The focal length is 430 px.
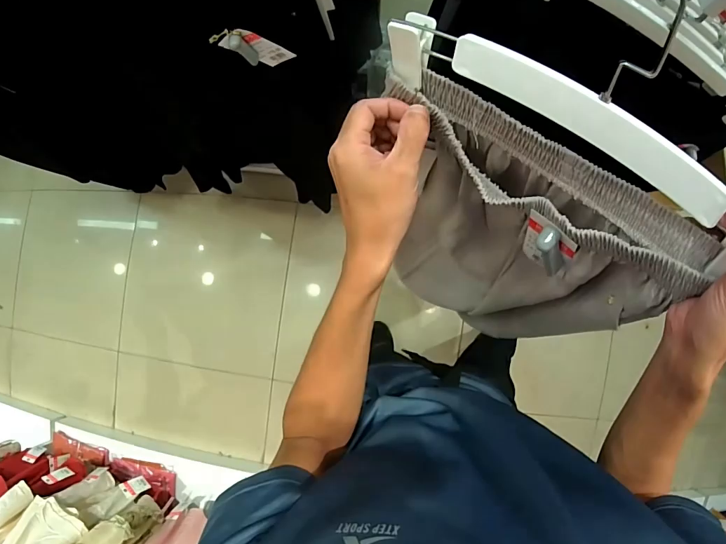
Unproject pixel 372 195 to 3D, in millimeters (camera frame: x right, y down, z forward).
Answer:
(7, -55, 306)

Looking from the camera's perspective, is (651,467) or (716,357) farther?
(651,467)

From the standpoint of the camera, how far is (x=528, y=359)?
163.0cm

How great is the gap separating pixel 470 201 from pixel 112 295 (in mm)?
1565

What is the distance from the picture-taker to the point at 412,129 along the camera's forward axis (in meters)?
0.302

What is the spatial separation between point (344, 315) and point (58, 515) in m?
0.788

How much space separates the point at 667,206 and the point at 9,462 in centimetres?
143.1

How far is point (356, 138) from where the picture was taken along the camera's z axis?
301 mm

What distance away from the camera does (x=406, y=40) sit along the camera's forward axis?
26.1cm

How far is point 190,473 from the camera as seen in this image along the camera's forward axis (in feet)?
4.285

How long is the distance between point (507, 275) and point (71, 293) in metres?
1.742

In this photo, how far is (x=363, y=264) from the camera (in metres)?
0.330

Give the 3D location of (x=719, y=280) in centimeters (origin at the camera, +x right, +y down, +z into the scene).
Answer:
(22.1, -0.4, 19.9)

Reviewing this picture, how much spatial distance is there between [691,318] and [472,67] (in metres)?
0.220

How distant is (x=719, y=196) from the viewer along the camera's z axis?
7.47 inches

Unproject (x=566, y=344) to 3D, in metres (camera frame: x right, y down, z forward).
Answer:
(0.847, 0.280, 1.633)

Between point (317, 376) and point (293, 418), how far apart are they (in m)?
0.060

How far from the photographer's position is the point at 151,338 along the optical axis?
1470 mm

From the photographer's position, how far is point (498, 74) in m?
0.249
